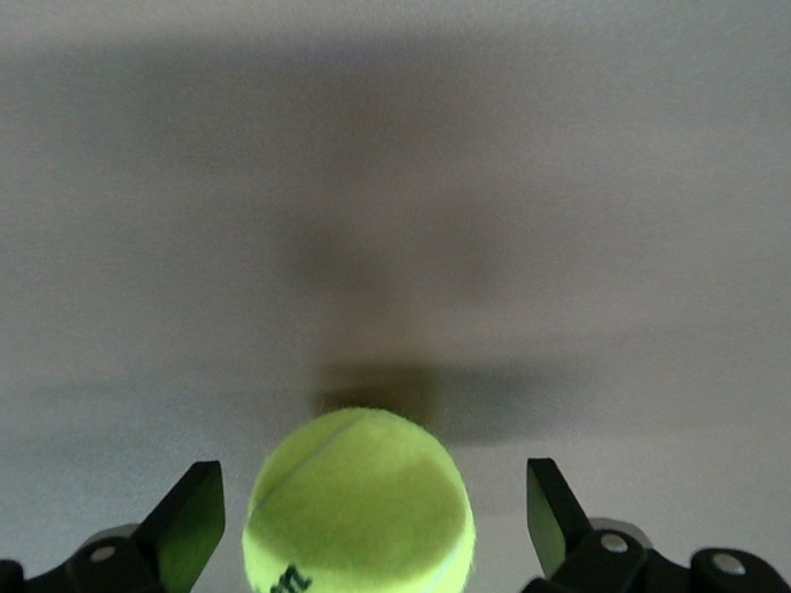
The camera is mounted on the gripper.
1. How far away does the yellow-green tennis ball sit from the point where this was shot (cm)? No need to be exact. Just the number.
13
